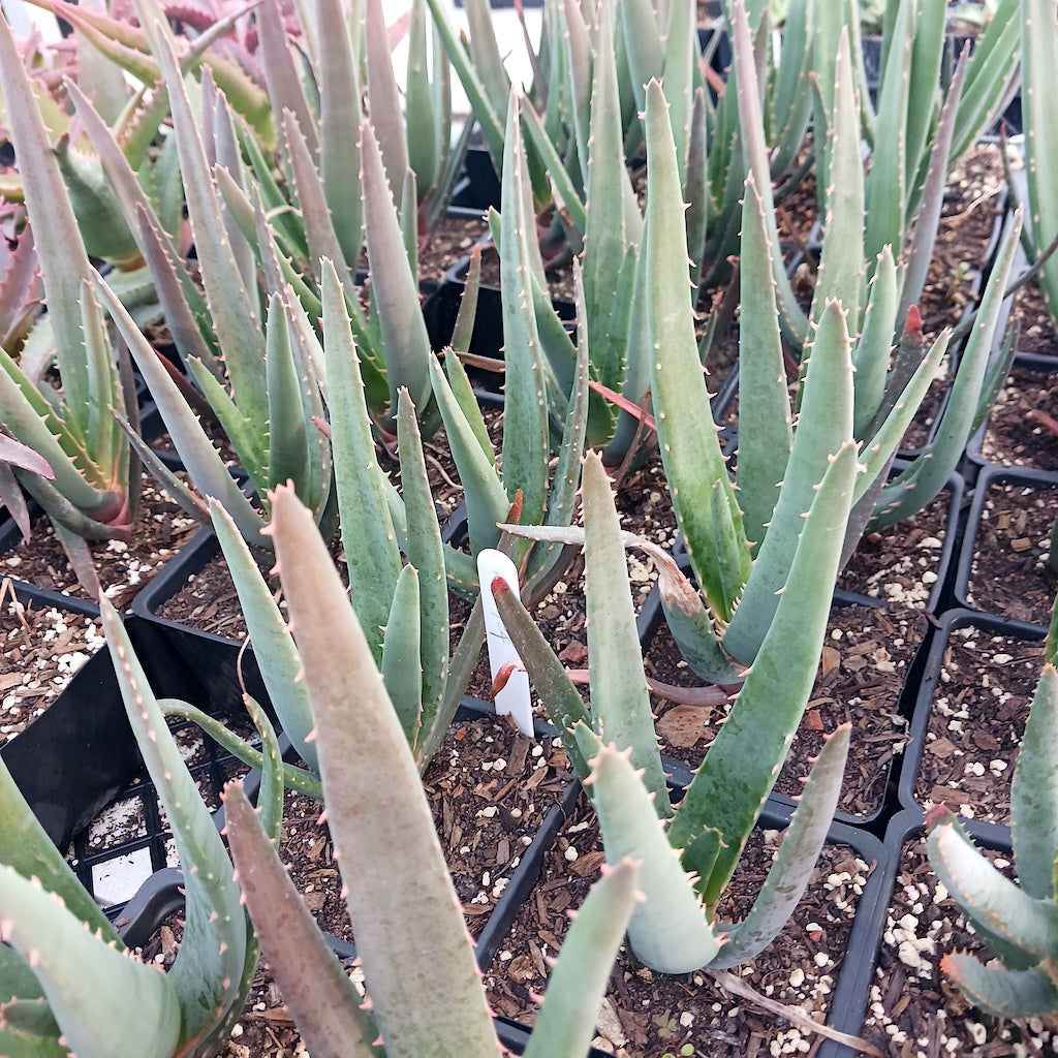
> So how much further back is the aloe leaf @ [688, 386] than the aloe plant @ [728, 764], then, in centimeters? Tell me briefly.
6.7 centimetres behind.
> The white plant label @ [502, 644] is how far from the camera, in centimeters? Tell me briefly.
Somewhere near 50.0 centimetres.
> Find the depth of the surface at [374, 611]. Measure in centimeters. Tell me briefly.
Looks like 49.6 centimetres.
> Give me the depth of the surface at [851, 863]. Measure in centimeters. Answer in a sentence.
The camera is 49.4 centimetres from the surface at [851, 863].
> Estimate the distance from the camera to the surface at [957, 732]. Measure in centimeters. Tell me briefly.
Looks like 53.6 centimetres.
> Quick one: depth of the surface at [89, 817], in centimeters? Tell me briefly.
About 60.1 centimetres from the camera.
